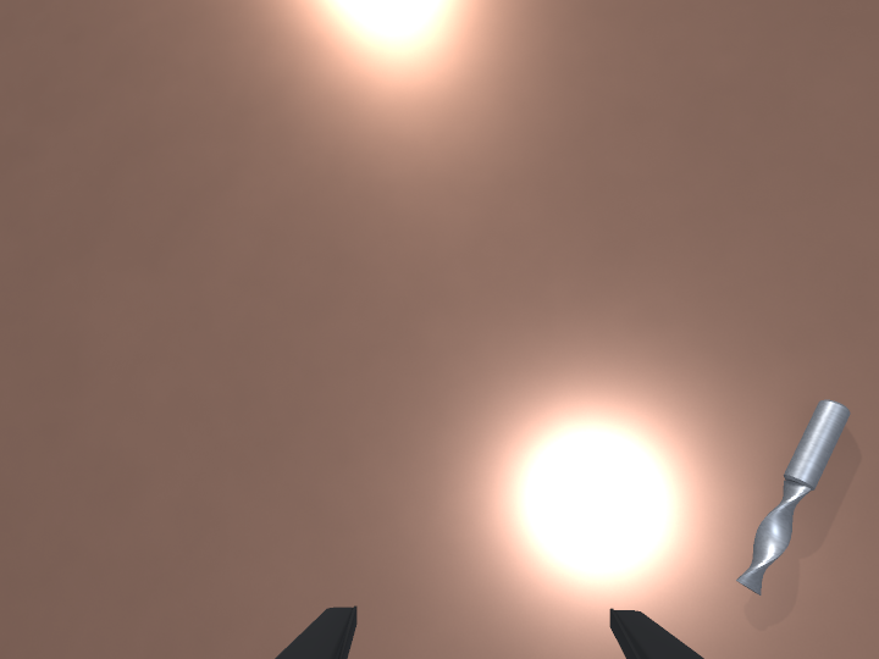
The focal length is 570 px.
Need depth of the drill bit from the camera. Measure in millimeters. I'd say 230 mm.
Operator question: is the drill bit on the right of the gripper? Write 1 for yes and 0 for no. 1
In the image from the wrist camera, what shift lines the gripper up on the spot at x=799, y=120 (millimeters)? Move the gripper 168 mm to the right and 170 mm up.
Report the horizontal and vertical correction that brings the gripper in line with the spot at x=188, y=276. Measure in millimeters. 153 mm to the left and 94 mm up in the gripper's frame.
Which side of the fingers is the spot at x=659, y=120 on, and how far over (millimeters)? For the spot at x=659, y=120: 103 mm to the right.
